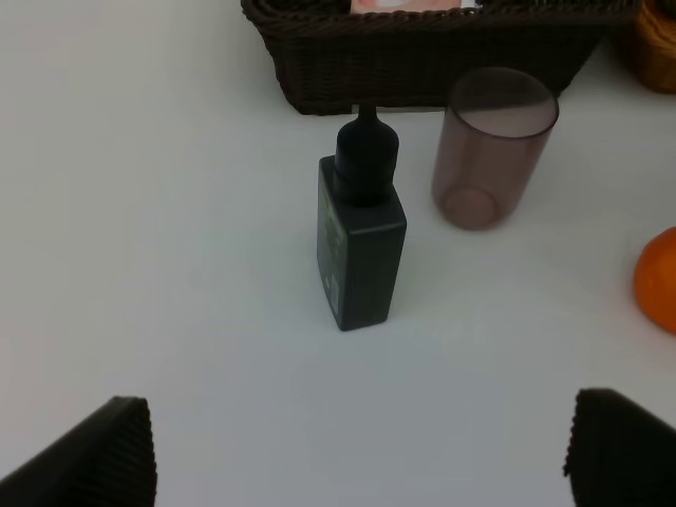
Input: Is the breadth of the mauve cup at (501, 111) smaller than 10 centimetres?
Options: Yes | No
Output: Yes
